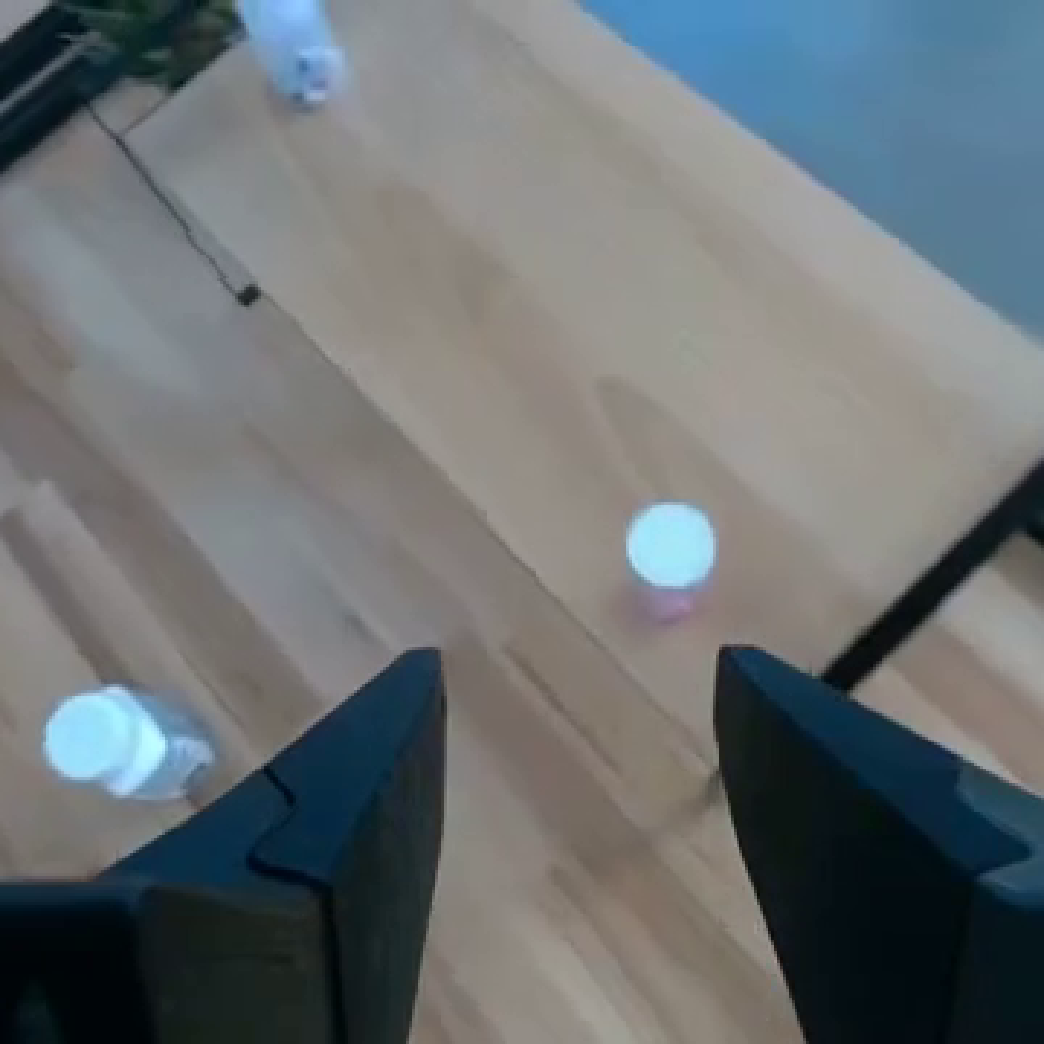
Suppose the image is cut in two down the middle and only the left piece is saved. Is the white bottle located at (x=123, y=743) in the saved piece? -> yes
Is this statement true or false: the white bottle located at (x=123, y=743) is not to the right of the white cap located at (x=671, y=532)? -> true
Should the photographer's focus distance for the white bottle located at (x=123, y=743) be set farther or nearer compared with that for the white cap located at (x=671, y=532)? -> farther
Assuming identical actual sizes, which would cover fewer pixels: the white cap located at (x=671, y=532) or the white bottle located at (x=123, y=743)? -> the white bottle
